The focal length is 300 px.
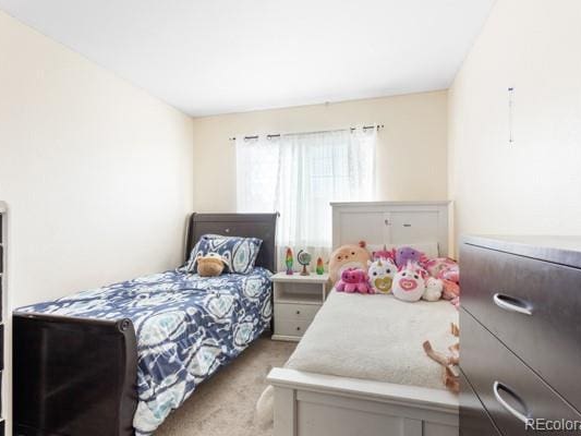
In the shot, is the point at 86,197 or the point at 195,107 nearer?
the point at 86,197

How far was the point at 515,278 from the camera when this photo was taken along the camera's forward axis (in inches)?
25.0

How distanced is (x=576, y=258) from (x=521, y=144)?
1253 millimetres

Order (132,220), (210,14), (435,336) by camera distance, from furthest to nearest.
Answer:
(132,220) > (210,14) > (435,336)

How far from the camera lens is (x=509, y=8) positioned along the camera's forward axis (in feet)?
5.17

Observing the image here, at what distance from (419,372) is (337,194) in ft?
7.27

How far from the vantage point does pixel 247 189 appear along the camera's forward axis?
3.44 m

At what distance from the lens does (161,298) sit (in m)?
2.05

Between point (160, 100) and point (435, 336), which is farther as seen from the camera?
point (160, 100)

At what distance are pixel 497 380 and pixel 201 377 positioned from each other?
1603 mm

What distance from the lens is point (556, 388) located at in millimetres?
502

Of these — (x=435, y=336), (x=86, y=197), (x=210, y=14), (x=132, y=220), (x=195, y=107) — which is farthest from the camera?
(x=195, y=107)

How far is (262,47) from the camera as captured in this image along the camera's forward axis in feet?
7.14

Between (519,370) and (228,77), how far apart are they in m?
2.74

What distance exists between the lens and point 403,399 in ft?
3.36

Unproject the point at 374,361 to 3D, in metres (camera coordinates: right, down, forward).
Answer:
(0.32, 0.55, 1.17)

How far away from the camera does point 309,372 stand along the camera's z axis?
120 centimetres

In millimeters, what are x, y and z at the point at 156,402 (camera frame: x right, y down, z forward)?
(-655, 901, 1457)

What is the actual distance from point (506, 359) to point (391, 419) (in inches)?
22.7

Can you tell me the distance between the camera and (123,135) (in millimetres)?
2628

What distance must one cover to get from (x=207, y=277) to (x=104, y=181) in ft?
3.89

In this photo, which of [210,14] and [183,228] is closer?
[210,14]

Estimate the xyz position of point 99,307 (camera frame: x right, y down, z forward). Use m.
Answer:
(-1.13, 0.53, 1.76)
